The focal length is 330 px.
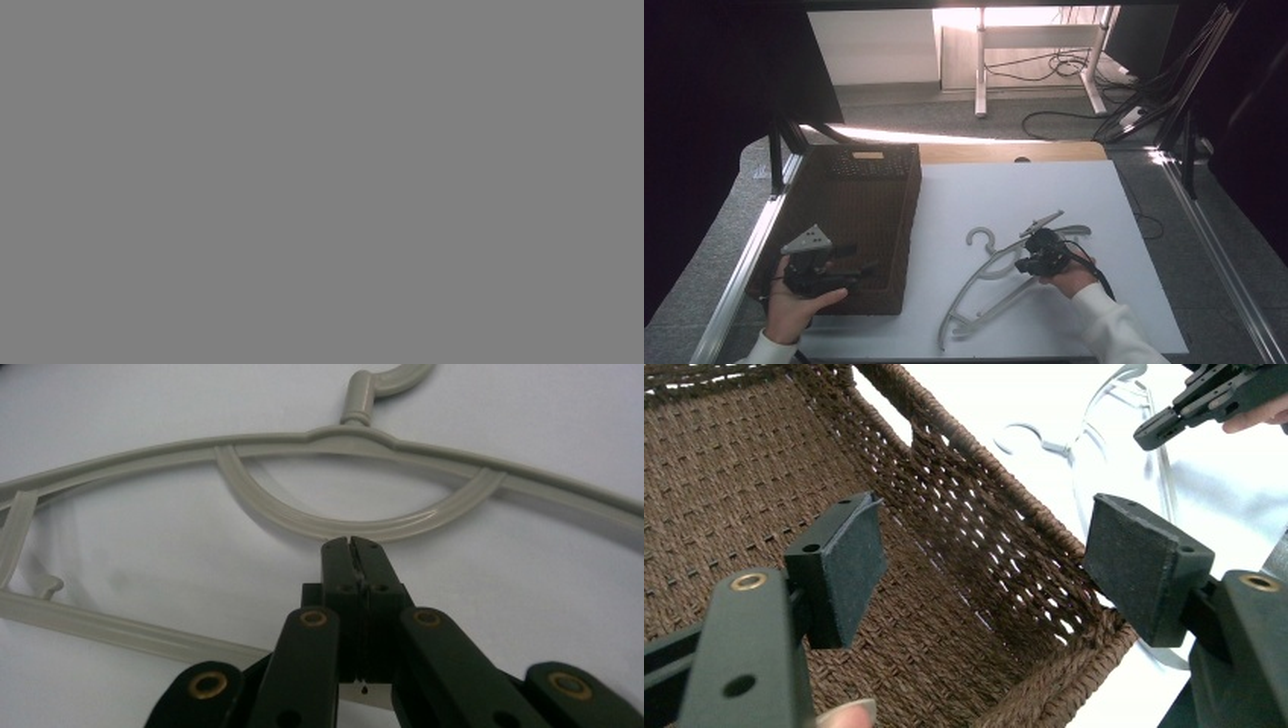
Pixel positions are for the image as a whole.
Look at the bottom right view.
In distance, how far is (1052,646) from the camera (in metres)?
0.18

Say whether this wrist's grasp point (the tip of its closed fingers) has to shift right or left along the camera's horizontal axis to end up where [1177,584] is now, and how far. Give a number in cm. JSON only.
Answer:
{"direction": "right", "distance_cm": 4.5}

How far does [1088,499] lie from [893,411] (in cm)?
21.5

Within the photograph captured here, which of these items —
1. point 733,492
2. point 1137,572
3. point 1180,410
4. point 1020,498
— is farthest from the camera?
point 1180,410

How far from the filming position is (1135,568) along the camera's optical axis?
0.292 feet

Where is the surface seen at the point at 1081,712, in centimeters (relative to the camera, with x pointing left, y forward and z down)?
(-7.6, 21.6, 11.0)

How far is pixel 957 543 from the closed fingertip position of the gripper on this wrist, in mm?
105

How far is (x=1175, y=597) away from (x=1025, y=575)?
3.55 inches

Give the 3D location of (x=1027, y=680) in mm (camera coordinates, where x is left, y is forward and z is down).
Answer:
(-33, 175, 71)

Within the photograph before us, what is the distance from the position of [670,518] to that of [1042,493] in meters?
0.29

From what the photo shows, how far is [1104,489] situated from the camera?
0.34 metres

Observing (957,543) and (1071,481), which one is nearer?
(957,543)

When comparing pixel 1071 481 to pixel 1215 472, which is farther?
pixel 1215 472

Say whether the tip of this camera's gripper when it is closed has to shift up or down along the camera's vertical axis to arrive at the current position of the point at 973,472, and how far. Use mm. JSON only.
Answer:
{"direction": "up", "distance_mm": 32}

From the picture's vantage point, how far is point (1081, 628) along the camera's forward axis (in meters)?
0.15

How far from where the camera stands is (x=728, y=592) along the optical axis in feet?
0.23

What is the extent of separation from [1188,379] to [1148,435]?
0.07 metres

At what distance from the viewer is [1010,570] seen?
0.576 ft

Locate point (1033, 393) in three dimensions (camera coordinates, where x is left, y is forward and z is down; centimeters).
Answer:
(-8.3, 40.5, -18.9)

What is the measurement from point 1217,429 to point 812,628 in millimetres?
559

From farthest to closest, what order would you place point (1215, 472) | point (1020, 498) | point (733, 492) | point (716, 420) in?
point (1215, 472) > point (716, 420) > point (733, 492) > point (1020, 498)

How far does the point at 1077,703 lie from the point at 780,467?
0.901ft

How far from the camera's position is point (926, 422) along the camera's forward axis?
0.18m

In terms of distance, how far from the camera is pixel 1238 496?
377mm

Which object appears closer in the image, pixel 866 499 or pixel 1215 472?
pixel 866 499

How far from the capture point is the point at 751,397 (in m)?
0.30

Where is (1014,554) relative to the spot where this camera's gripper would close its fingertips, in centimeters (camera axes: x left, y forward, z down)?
(-2.0, 5.8, 0.9)
